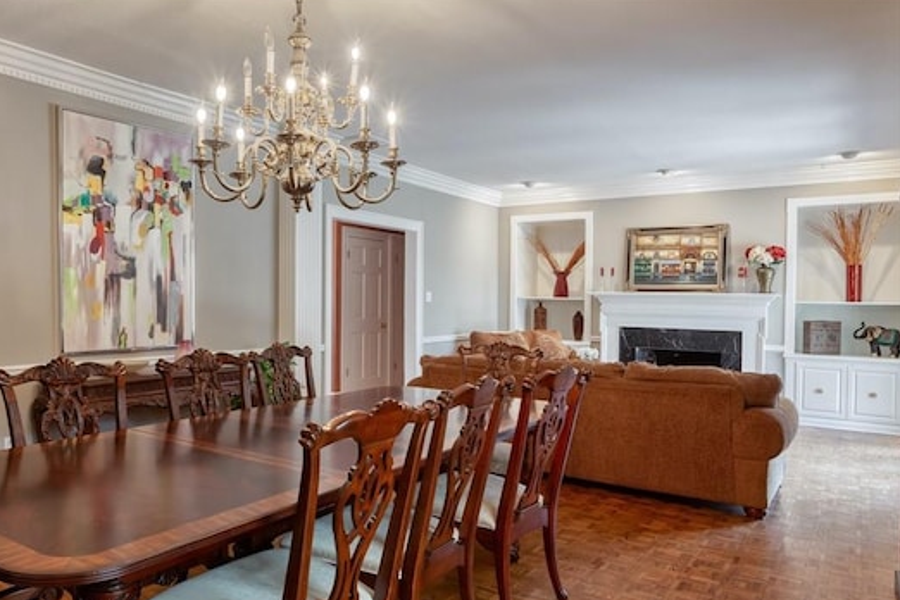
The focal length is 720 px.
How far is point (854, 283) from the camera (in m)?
6.551
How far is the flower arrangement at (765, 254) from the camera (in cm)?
671.5
